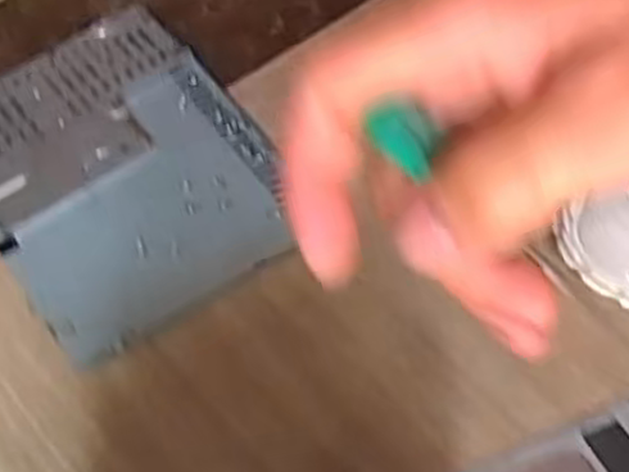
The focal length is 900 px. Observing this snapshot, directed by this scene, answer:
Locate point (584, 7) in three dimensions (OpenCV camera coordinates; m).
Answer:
(0.057, -0.048, 0.195)

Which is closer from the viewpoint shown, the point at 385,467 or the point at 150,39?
the point at 385,467

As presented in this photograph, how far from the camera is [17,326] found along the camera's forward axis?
441mm

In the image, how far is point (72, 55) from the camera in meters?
0.52

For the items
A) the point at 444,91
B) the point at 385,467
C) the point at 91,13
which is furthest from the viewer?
the point at 91,13

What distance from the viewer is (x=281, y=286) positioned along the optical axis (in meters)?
0.46

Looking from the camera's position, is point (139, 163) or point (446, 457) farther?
point (139, 163)

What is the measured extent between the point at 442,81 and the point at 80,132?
336 mm

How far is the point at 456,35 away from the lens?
0.666ft

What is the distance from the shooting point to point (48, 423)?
0.42m

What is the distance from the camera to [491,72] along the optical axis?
0.20 m

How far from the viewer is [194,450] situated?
1.354 feet

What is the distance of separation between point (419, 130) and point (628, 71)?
46 millimetres

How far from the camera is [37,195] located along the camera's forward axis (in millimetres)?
479

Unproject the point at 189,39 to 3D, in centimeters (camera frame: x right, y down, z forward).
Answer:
(-7.6, -11.9, 54.9)

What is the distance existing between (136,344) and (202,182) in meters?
0.10

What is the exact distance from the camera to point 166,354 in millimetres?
437

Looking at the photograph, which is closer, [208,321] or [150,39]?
[208,321]

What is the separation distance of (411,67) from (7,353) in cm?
30.0

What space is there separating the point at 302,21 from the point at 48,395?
11.02 inches

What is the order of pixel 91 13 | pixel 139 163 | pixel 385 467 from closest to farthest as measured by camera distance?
pixel 385 467 < pixel 139 163 < pixel 91 13

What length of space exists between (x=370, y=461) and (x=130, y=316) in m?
0.14

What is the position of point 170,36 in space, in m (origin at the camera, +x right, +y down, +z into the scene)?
(-0.087, -0.120, 0.545)
